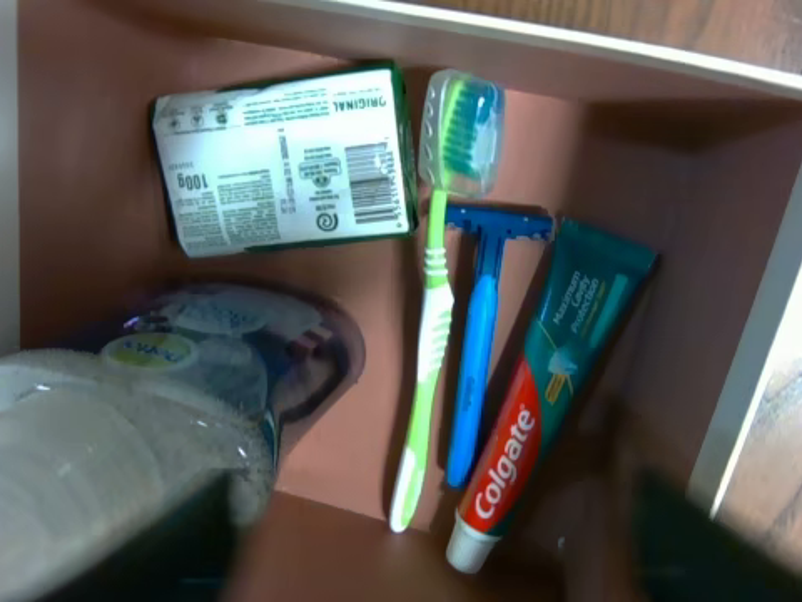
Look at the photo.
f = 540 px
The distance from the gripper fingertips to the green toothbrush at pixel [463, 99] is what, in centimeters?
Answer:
11.8 centimeters
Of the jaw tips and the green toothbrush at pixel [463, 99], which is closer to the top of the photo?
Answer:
The green toothbrush at pixel [463, 99]
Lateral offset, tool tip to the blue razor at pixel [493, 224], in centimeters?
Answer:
Right: 2.6 centimeters
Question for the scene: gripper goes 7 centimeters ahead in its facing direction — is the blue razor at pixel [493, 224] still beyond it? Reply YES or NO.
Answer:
YES
